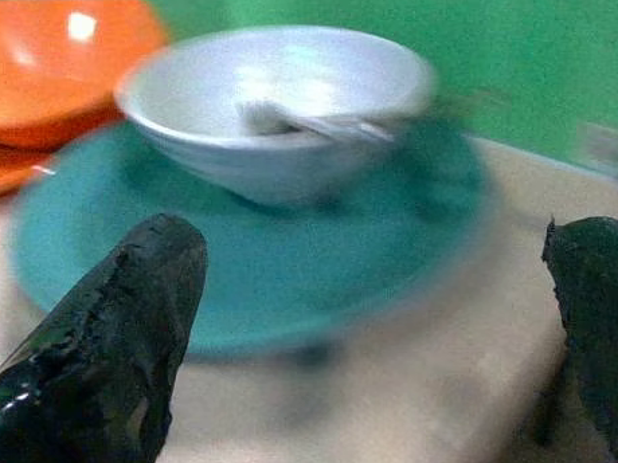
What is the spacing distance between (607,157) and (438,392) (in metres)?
0.169

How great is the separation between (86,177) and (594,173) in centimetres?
27.0

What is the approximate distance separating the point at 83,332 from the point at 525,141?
0.943 ft

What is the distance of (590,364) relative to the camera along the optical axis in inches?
3.33

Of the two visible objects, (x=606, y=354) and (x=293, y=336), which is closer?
(x=606, y=354)

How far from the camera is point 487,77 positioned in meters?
0.296

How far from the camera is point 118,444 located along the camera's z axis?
0.228 ft

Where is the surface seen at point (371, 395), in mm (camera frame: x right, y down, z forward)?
(22, 57, 190)

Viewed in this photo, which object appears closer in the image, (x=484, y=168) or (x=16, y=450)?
(x=16, y=450)

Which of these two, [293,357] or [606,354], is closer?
[606,354]

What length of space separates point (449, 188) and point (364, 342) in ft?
0.267

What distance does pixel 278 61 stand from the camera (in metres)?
0.317

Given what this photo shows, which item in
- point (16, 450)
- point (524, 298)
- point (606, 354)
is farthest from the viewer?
point (524, 298)

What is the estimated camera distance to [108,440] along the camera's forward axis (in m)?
0.068

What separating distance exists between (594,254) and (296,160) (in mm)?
138

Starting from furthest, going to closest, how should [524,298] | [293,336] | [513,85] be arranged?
[513,85] → [524,298] → [293,336]

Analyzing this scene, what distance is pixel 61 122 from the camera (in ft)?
0.975

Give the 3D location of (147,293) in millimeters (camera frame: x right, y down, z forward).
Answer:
(-23, 9, 78)

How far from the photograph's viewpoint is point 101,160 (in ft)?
0.972

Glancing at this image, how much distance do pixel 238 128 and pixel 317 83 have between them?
53mm

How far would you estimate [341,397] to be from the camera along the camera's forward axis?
190 millimetres

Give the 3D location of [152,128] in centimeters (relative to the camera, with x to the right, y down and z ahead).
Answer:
(-6.4, -4.3, 22.4)

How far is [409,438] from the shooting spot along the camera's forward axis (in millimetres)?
176
